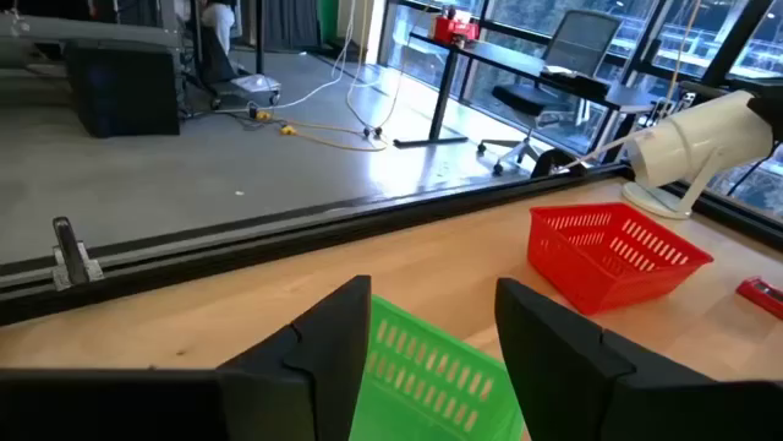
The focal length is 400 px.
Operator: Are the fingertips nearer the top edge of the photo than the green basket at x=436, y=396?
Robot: Yes
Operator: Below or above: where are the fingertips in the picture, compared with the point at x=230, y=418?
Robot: Above
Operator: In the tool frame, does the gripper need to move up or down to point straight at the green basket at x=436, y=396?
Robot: Down
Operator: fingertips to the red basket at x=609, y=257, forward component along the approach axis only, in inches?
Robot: 12.6 in
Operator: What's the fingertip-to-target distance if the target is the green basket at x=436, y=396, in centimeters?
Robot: 16.0 cm
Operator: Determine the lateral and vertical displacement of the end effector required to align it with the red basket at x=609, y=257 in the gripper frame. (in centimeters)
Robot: Right by 23.7 cm and down by 13.7 cm
